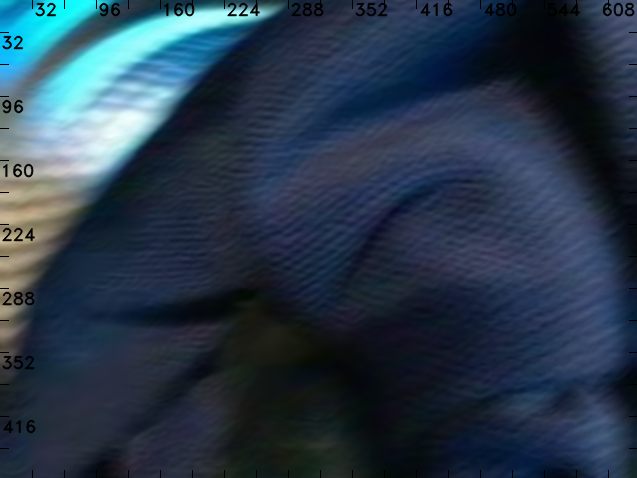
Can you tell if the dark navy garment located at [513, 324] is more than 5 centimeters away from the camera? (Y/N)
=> Y
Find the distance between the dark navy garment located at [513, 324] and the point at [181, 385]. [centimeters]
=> roughly 5.0 centimeters
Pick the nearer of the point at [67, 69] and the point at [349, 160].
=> The point at [349, 160] is closer to the camera.
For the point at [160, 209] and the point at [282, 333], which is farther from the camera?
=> The point at [160, 209] is more distant.
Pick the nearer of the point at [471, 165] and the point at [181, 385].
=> Closer: the point at [471, 165]
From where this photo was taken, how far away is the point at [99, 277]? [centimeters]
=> About 10.9 centimeters from the camera.
